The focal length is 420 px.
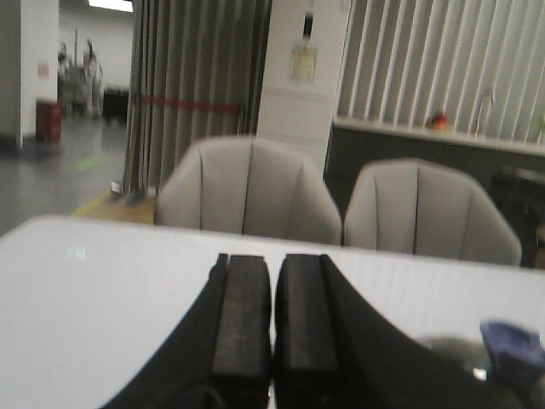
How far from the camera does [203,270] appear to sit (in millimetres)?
698

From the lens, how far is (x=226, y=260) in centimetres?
11.1

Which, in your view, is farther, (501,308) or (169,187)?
(169,187)

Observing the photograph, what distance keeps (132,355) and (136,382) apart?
1.458 feet

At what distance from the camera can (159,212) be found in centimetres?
103.2

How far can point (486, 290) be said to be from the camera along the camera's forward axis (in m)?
0.78

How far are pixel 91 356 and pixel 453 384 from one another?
0.47 metres

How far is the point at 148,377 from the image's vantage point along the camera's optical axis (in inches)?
2.61

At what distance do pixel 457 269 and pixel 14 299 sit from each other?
79.5 centimetres

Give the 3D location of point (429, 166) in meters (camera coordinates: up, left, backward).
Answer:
(0.058, -0.477, -1.280)

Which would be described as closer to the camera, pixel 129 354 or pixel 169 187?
pixel 129 354

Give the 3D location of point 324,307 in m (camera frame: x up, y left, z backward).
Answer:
(-0.027, -0.011, -0.094)

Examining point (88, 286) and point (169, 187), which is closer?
point (88, 286)

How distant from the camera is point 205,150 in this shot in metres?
1.15

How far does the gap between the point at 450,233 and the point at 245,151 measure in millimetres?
631

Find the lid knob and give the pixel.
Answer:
[511, 345]

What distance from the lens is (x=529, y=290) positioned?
2.676 ft

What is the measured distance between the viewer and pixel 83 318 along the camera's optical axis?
51.5 centimetres
